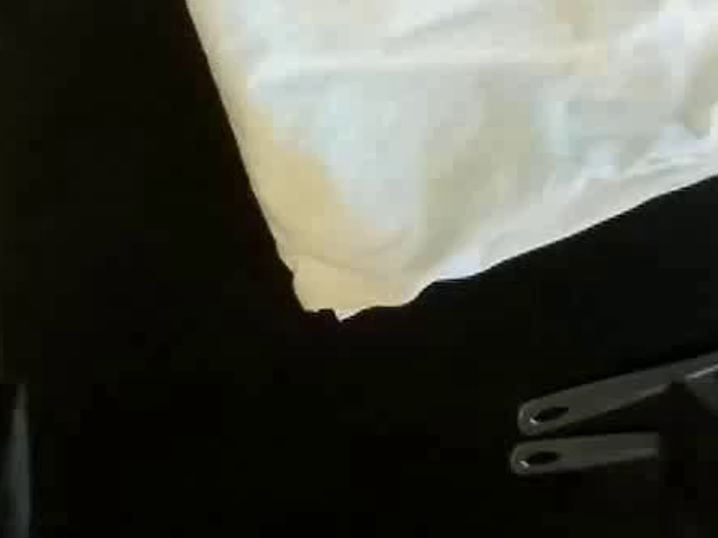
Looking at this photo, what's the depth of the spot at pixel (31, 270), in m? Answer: 0.469 metres
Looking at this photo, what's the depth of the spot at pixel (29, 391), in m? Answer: 0.492 metres
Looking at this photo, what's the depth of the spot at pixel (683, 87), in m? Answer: 0.488 metres
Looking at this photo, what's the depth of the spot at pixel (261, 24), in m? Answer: 0.437 metres
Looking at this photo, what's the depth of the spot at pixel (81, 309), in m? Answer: 0.483 metres
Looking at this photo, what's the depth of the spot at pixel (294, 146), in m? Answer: 0.453 metres
